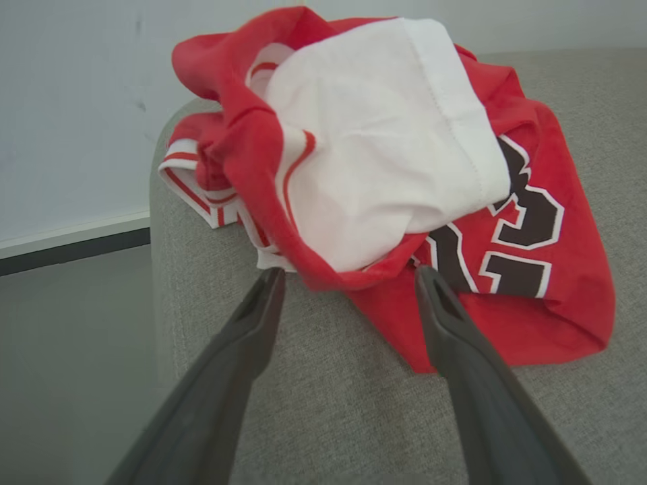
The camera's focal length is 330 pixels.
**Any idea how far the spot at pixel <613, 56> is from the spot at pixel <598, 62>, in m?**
0.029 meters

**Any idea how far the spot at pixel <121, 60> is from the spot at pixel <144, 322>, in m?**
0.353 meters

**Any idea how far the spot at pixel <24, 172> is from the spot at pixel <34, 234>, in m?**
0.121 meters

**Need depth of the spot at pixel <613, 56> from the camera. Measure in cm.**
27.6 centimeters

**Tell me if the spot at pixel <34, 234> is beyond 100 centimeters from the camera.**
no

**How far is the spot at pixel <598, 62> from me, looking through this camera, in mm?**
267 millimeters

